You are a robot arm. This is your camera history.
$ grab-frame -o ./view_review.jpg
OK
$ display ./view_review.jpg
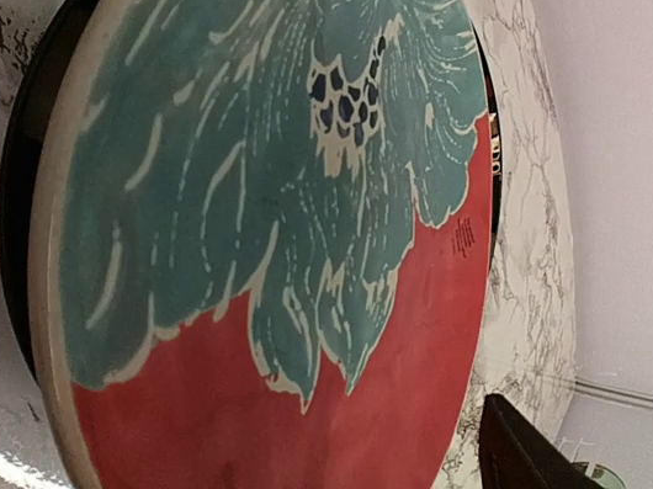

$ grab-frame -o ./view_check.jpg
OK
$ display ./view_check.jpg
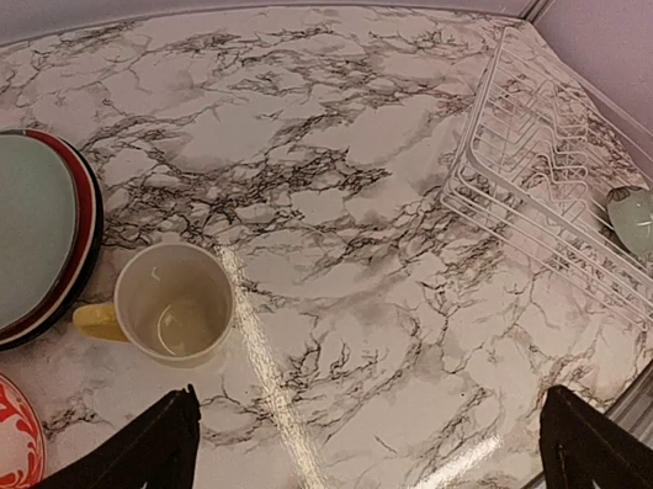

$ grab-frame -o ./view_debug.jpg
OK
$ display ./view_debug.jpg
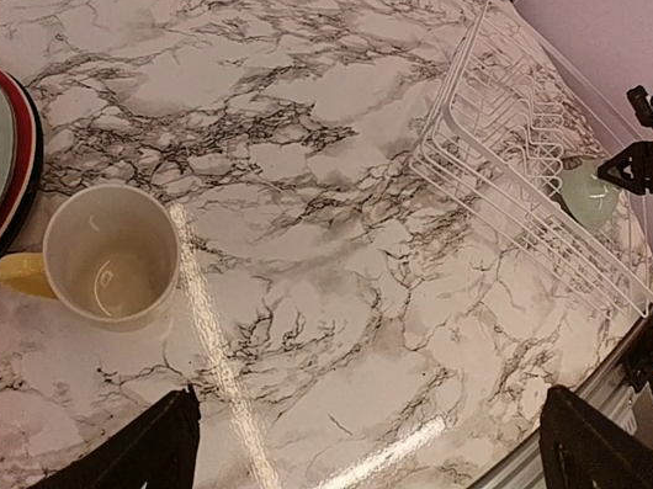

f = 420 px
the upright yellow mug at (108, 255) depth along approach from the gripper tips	16.3 centimetres
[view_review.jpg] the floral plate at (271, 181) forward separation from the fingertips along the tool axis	5.0 centimetres
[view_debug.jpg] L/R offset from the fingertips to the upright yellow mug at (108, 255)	left by 19.2 centimetres
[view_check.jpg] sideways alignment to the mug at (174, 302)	left by 16.4 centimetres
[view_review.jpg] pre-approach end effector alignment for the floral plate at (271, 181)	left by 2.8 centimetres and up by 4.2 centimetres
